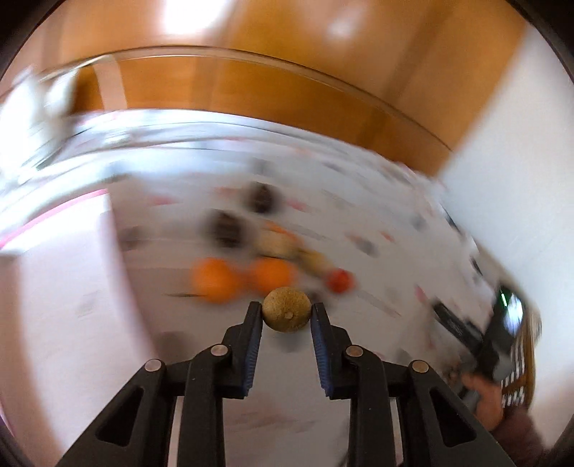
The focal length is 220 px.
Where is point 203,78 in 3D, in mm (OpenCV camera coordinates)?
(-151, -318, 295)

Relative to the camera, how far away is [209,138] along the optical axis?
322mm

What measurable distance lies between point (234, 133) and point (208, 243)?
0.776 ft

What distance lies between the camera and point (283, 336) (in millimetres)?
193

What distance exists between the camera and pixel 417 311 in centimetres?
27.2

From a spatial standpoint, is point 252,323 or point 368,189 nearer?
point 252,323

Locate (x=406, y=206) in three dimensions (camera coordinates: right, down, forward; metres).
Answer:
(0.233, -0.085, 0.373)

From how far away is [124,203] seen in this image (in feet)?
0.678

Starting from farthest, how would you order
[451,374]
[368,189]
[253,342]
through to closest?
[368,189], [451,374], [253,342]

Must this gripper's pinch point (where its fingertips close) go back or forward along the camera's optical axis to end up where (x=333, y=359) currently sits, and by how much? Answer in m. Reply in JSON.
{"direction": "back", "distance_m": 0.059}

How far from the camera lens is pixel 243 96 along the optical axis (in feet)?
1.138

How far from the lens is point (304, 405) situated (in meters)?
0.156

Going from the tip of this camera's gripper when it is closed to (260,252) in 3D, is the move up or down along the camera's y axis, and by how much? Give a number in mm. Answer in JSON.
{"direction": "up", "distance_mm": 33}

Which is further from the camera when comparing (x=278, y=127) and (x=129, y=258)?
(x=278, y=127)

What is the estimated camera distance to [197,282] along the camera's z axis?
0.173 metres

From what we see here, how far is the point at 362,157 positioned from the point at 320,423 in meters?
0.533

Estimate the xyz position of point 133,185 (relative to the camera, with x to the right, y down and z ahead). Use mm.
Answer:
(-194, -84, 226)

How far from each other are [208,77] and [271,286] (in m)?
0.388

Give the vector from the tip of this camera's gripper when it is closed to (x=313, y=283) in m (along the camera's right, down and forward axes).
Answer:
(0.031, 0.002, 0.110)

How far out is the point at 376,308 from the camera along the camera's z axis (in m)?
0.252

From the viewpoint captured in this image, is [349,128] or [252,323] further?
[349,128]

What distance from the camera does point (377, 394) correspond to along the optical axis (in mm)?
50

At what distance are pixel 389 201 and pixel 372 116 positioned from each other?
0.763 feet

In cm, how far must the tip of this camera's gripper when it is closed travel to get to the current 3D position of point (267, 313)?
2.0

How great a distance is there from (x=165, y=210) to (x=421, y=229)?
0.436m

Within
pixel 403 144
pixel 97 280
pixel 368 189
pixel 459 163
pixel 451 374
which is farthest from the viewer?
pixel 459 163

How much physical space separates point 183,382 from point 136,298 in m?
0.137
